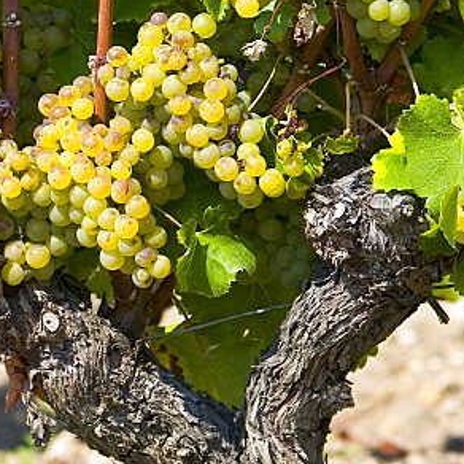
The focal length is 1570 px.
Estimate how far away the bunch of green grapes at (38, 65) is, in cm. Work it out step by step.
Endpoints: (43, 9), (36, 114)
Physical size ≈ 19.3 cm
Size in pixels = √((43 - 36)² + (114 - 9)²) = 105 px
Depth = focal length × physical size / size in pixels = 1570 × 19.3 / 105 = 288.6 cm
